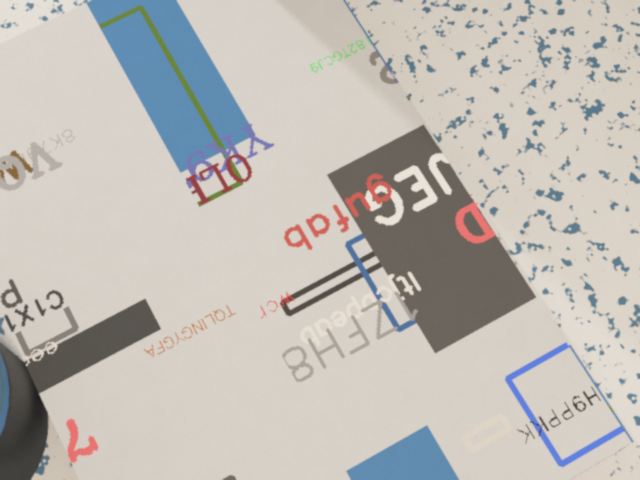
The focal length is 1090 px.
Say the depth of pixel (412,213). 34.7 cm.
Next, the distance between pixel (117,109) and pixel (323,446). 13.1 cm.
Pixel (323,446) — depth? 32.2 cm.
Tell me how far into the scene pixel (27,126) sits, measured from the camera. 36.0 cm.
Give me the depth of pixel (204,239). 34.5 cm.
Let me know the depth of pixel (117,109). 36.2 cm.
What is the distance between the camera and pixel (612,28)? 38.5 cm.
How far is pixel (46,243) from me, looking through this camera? 34.6 cm.
